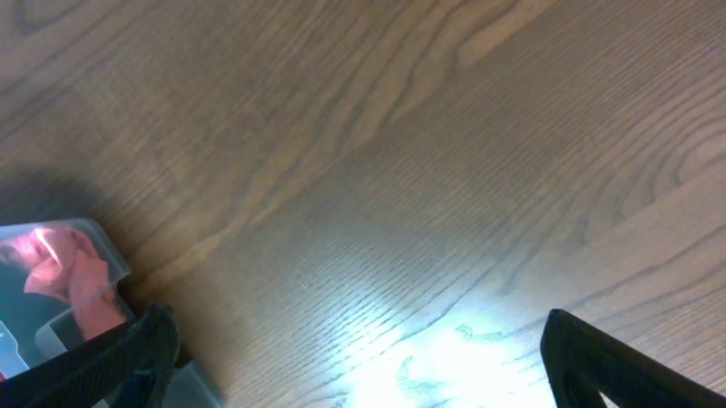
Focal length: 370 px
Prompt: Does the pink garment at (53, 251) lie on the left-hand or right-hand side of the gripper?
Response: left

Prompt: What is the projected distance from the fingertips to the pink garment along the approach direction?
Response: about 17.0 centimetres

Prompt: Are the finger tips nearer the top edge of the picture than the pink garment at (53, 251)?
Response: no

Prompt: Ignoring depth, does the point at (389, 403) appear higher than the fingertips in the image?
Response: no

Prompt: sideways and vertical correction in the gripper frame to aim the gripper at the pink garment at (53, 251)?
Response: left: 24.0 centimetres; down: 8.2 centimetres

